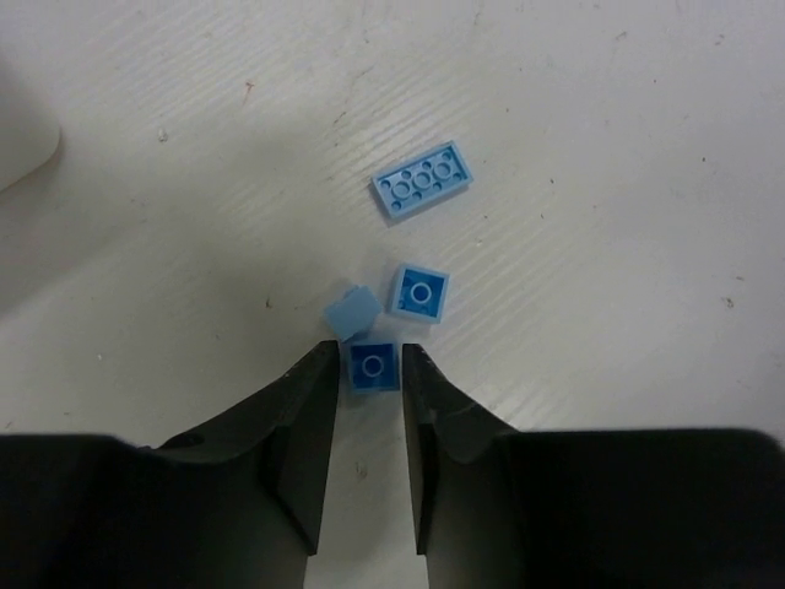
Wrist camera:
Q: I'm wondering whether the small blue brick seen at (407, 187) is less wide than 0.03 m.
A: Yes
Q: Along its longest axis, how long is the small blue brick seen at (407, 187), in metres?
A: 0.03 m
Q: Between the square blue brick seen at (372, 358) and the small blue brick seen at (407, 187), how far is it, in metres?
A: 0.06 m
